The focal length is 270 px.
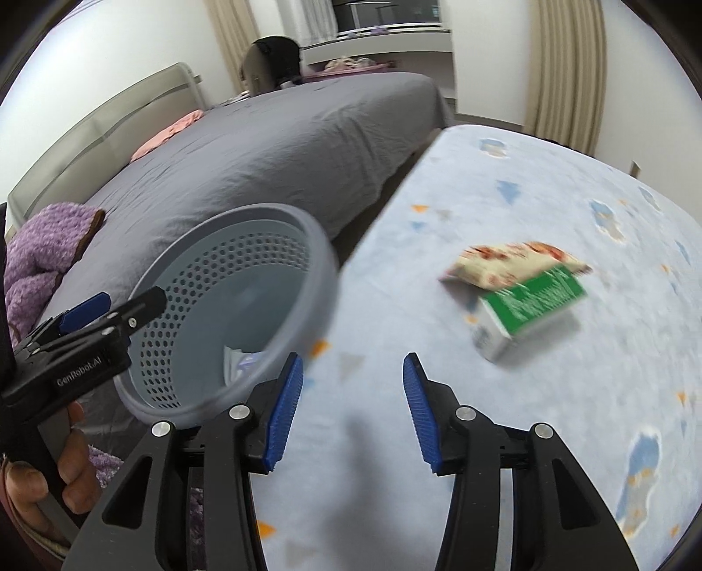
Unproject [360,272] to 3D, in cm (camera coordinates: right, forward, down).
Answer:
(0.7, 22.2, -2.3)

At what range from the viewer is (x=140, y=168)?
85.4 centimetres

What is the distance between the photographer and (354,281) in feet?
0.71

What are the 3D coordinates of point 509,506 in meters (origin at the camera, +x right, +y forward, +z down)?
(0.090, 0.100, 0.118)

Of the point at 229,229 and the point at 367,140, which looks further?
the point at 367,140

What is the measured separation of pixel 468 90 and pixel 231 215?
2.01 metres

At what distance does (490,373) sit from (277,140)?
1.749 feet

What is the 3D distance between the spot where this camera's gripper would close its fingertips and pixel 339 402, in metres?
0.04

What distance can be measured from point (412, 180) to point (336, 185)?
1.067ft

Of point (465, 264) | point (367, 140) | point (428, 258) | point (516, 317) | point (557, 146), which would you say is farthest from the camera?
point (367, 140)

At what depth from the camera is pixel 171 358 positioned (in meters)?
0.29

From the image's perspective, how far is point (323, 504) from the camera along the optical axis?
122 millimetres

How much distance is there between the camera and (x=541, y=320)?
131 millimetres

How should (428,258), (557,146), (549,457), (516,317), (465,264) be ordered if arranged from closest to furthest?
(549,457) < (516,317) < (465,264) < (428,258) < (557,146)

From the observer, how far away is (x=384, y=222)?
25.6 centimetres

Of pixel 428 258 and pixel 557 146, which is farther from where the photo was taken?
pixel 557 146

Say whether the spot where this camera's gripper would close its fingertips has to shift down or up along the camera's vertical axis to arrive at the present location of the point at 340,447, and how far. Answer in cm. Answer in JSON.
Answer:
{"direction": "down", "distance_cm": 5.1}

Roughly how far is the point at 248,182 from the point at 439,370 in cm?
42.6

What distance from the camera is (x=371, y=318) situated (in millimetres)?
194

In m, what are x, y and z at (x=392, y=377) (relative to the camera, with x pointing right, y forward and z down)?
(0.025, 0.165, 0.049)

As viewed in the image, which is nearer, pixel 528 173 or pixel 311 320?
pixel 311 320

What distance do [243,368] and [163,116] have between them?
2286mm

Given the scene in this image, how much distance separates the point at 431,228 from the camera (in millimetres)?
241

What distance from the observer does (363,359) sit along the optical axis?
0.18 m

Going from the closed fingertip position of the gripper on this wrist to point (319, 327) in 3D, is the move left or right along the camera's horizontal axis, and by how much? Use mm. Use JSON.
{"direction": "left", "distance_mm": 24}

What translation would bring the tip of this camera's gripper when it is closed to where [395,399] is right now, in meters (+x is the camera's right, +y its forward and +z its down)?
(0.025, 0.027, 0.024)

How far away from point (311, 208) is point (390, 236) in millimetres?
350
